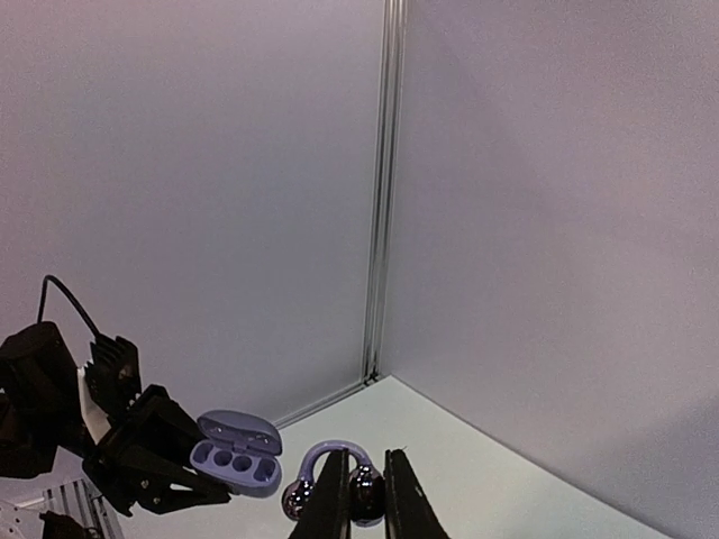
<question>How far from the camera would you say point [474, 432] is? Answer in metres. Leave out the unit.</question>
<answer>0.754</answer>
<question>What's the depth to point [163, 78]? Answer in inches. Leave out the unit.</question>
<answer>18.0</answer>
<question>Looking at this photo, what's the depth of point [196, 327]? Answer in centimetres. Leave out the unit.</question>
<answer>62.2</answer>
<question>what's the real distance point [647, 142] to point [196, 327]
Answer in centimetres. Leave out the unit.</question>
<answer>77.5</answer>
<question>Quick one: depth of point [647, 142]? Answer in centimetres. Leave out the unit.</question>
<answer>41.6</answer>
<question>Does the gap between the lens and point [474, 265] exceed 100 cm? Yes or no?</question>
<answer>no</answer>
